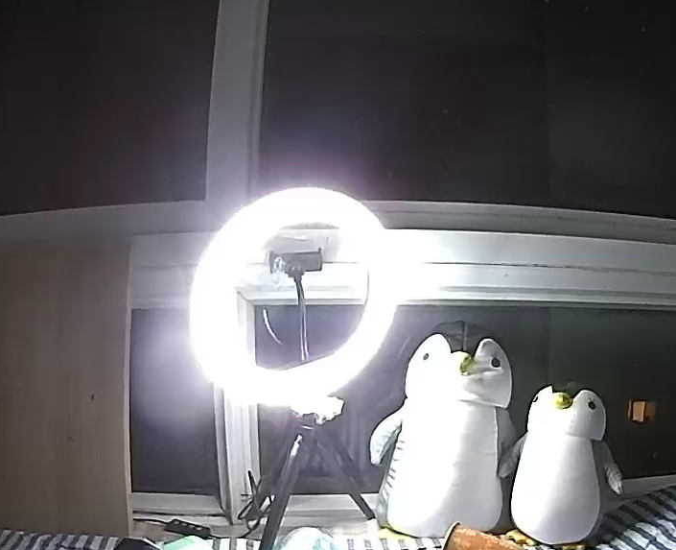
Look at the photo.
depth to the point at column 40, row 21 (centimeters) = 85.8
depth to the point at column 281, row 463 (centimeters) = 76.7
depth to the point at column 314, row 325 (centimeters) = 82.9
depth to the point at column 251, row 35 (centimeters) = 83.6
